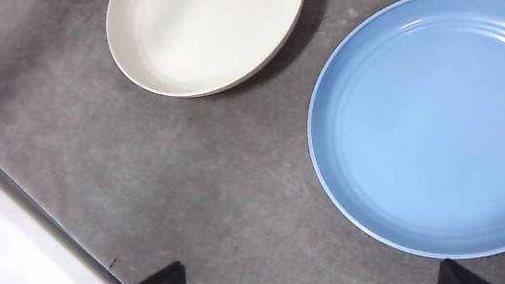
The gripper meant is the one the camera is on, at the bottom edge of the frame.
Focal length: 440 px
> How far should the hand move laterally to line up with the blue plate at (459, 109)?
Roughly 10.9 centimetres to the right for the blue plate at (459, 109).
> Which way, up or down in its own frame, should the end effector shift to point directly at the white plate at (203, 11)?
To aim directly at the white plate at (203, 11), the end effector must shift, in its own frame, up.
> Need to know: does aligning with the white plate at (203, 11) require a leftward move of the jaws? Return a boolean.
true
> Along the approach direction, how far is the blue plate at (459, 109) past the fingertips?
Looks like 21.7 centimetres.
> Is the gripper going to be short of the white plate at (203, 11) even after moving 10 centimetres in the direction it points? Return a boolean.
true
